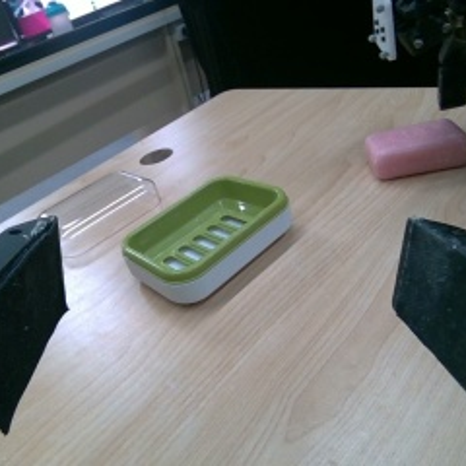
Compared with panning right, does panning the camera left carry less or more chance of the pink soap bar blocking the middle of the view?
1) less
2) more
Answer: 1) less
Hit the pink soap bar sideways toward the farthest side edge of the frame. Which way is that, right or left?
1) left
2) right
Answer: 1) left
